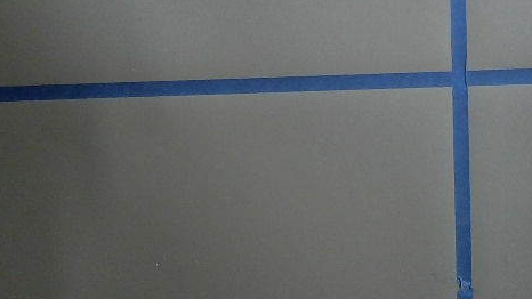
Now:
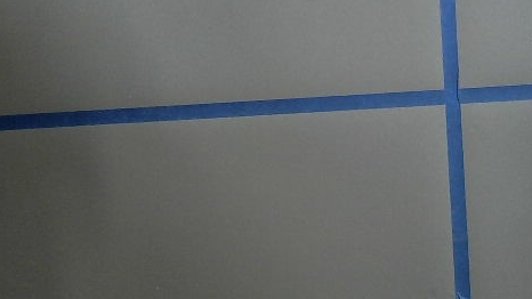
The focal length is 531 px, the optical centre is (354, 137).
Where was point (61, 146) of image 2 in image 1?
[61, 119]
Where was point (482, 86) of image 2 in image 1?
[490, 68]
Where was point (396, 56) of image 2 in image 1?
[404, 36]
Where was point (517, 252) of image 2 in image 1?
[520, 237]
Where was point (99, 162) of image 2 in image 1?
[100, 136]
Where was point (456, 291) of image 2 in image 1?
[457, 274]
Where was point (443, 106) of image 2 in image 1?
[450, 88]
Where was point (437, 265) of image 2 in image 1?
[439, 248]
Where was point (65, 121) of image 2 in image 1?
[66, 94]
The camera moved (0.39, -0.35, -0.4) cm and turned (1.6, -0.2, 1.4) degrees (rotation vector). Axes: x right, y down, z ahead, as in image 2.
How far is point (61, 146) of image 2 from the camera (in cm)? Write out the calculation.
In image 1: (61, 119)
Lens distortion: small
Without the rotation = (61, 119) rotated by (-1.6, 0.2, -1.4) degrees = (63, 141)
Parallax in y = 141 - 146 = -5 px, too small to triangulate
Depth ≈ 35.2 cm
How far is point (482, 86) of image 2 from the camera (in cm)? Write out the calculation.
In image 1: (490, 68)
Lens distortion: small
Without the rotation = (490, 68) rotated by (-1.6, 0.2, -1.4) degrees = (490, 80)
Parallax in x = 490 - 482 = 8 px, too small to triangulate
Depth ≈ 34.2 cm
